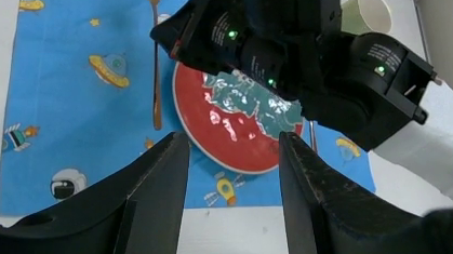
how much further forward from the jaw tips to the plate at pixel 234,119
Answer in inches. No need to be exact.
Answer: 10 inches more.
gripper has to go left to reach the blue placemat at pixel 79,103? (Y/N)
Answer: Y
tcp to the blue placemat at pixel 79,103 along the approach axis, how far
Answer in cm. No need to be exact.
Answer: Estimated 21 centimetres.
